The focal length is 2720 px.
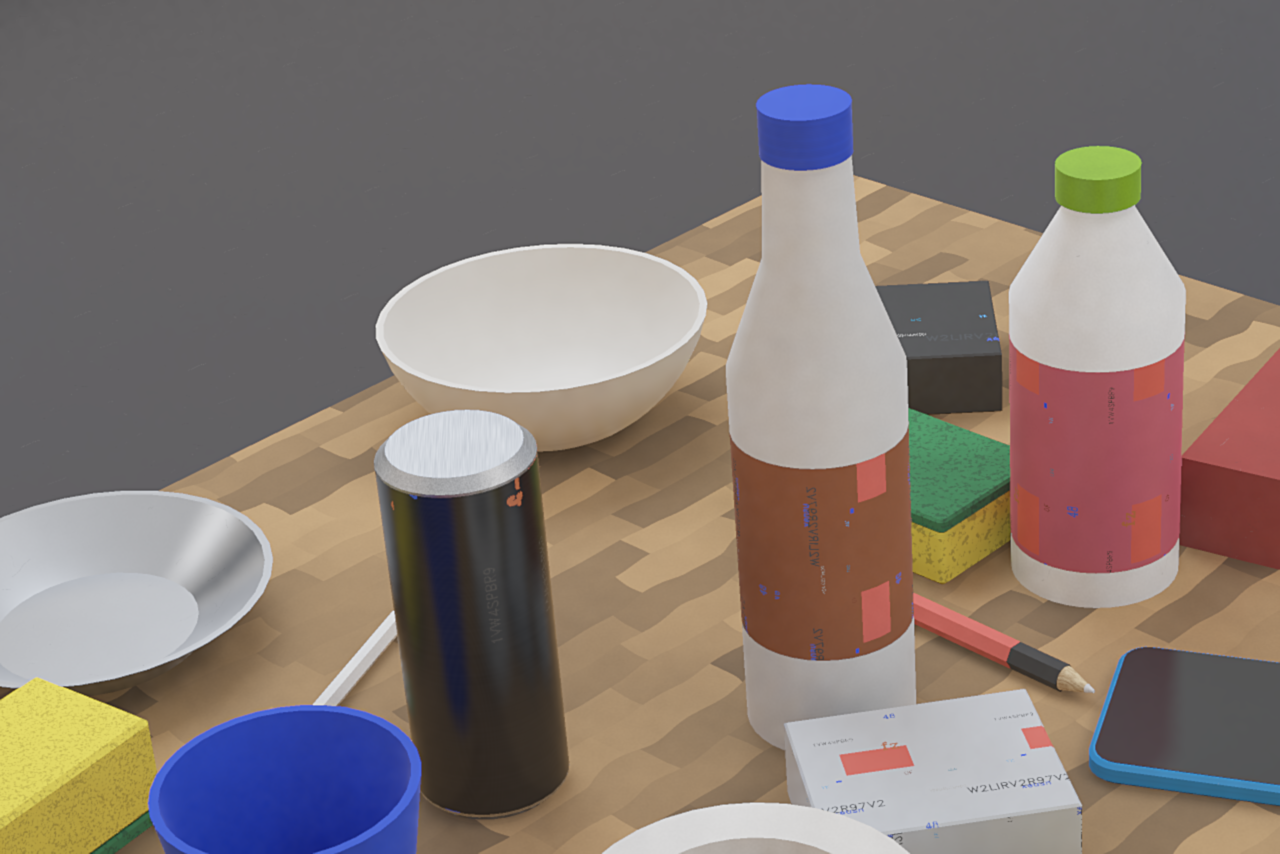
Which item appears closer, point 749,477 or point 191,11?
point 749,477

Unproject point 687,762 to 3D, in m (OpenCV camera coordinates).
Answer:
(0.017, 0.117, 0.946)

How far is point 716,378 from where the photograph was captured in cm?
119.8

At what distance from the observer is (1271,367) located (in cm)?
108.8

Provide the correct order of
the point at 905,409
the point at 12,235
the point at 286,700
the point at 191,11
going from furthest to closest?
the point at 191,11 > the point at 12,235 > the point at 286,700 > the point at 905,409

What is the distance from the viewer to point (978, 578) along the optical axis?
103.8cm

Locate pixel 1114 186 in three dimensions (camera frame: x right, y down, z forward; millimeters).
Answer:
(166, -84, 951)

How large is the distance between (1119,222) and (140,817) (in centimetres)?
39.8

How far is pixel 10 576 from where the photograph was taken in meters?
1.071

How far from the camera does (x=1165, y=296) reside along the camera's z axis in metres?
0.966

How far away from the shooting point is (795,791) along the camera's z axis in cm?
90.5

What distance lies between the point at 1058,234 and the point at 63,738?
0.387 meters

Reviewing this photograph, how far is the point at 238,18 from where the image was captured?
138.33 inches

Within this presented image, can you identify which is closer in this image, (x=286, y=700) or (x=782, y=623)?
(x=782, y=623)

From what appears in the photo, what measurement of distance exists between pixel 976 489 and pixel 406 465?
26.4 centimetres

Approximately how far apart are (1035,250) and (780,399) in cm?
15.1

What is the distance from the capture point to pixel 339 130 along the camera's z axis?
3148 mm

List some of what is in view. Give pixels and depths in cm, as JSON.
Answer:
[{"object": "can", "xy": [474, 611], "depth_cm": 88.1}, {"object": "bottle", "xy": [818, 441], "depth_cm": 88.3}]
